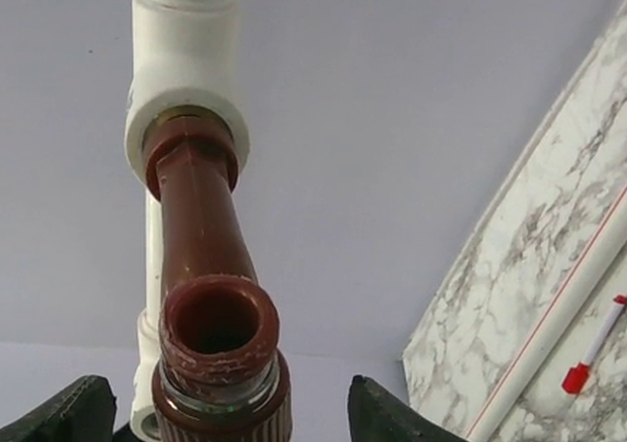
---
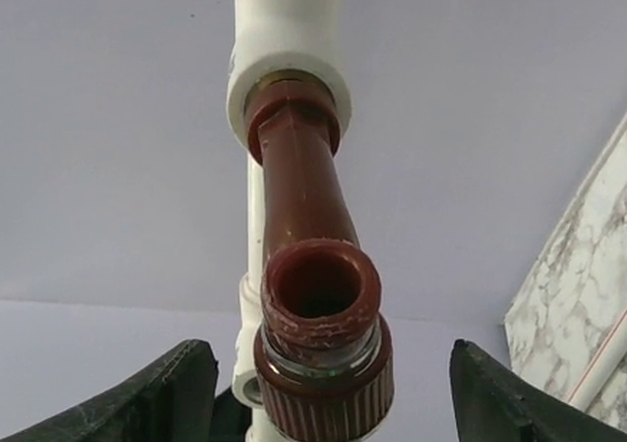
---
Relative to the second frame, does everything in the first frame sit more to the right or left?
left
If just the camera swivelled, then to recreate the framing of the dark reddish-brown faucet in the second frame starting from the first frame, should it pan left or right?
left
